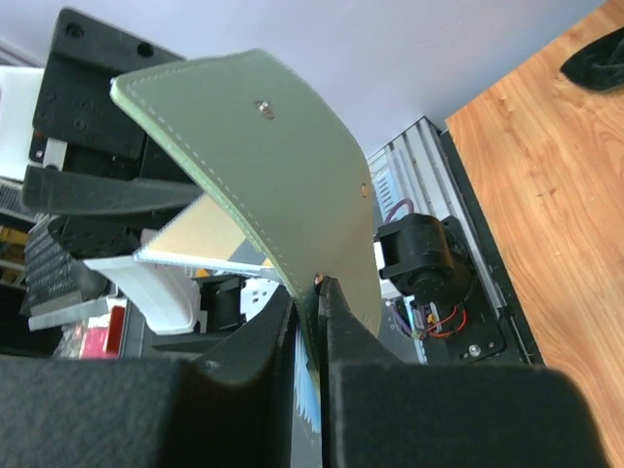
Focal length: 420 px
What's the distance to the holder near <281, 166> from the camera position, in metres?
0.135 m.
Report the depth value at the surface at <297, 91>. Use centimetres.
16.4 cm.
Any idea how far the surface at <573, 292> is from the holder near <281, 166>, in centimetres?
43.1 cm.
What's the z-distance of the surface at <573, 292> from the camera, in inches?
17.3 in.
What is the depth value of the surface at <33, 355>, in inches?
144.5 in.
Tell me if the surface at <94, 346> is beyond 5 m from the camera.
No.
